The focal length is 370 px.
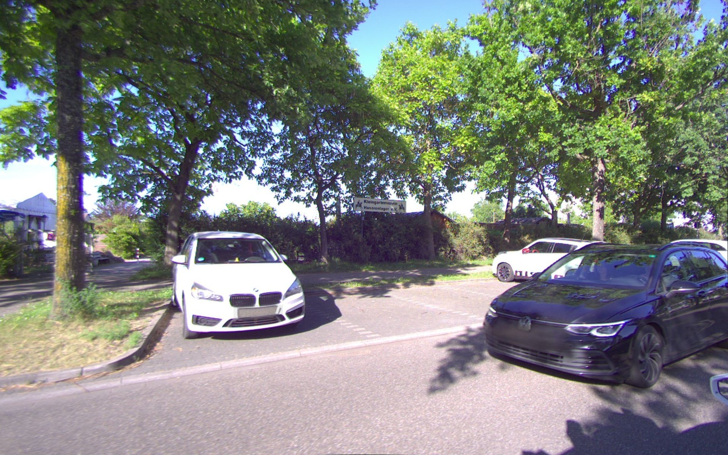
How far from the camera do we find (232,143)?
16.1m

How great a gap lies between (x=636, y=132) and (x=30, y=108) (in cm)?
1916

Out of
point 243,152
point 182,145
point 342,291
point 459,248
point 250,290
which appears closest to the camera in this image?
point 250,290

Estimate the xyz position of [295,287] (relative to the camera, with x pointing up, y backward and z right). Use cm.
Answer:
(-88, -594, -114)

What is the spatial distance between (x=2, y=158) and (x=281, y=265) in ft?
33.6

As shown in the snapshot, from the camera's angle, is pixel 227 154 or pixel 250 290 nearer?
pixel 250 290

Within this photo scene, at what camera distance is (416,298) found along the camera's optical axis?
362 inches

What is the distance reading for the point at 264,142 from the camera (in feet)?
56.9

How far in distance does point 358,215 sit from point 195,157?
7223 mm

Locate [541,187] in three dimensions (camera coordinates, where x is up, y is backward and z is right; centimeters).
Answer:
(297, -2709, 1265)

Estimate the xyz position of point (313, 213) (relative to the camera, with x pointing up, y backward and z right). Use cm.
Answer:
(67, -1573, -227)

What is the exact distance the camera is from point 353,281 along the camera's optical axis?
1119 cm

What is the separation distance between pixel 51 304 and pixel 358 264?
1014cm

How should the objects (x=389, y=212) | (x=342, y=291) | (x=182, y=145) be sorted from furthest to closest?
(x=389, y=212)
(x=182, y=145)
(x=342, y=291)

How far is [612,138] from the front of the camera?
11008 mm

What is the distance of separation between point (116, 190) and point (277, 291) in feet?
44.2

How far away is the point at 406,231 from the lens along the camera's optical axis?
1854cm

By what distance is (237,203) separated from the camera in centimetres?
4334

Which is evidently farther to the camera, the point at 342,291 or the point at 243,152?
the point at 243,152

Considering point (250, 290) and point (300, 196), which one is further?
point (300, 196)

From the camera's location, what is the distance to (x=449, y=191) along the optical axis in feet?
76.6

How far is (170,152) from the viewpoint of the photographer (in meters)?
13.1

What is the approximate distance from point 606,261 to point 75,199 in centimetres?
867
